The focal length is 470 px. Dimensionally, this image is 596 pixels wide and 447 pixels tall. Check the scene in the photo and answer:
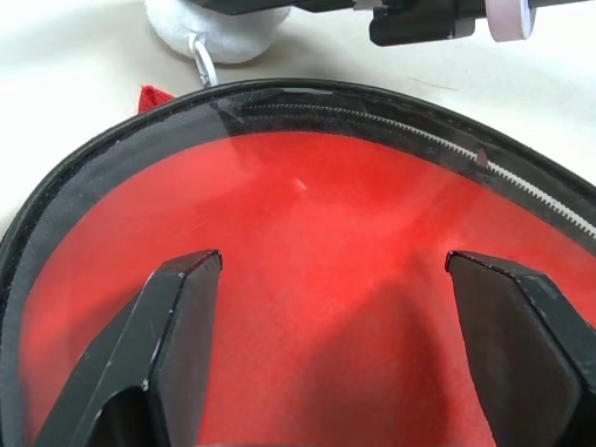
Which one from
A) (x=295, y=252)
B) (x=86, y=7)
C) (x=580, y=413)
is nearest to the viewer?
(x=580, y=413)

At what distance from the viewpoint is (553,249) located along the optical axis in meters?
0.139

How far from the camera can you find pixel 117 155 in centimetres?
12.4

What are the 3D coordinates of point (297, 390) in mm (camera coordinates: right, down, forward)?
(0, 35, 98)

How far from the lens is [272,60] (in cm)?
19.4

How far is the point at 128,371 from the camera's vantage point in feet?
0.198

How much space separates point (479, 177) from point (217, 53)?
0.104 m

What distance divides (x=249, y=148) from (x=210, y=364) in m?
0.069

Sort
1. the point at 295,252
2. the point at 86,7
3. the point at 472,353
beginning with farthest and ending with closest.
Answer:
the point at 86,7 → the point at 295,252 → the point at 472,353

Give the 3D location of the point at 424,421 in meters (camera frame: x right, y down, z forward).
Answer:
(0.027, 0.042, 0.097)

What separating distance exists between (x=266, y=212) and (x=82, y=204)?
47mm

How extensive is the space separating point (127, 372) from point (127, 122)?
0.275 ft

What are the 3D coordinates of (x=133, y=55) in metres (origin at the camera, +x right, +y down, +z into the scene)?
(-0.064, -0.065, 0.181)

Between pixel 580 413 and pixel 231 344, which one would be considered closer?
pixel 580 413

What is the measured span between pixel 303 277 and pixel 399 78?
0.413ft

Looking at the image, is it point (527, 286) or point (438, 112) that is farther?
point (438, 112)

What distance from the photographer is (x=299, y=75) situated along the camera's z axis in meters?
0.192

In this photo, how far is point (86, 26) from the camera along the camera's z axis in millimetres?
190

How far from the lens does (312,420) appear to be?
3.74 inches

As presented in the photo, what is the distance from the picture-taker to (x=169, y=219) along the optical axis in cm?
12.0

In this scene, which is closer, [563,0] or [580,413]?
[580,413]

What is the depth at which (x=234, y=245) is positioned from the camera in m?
0.120

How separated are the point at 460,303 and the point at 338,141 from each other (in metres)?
0.069
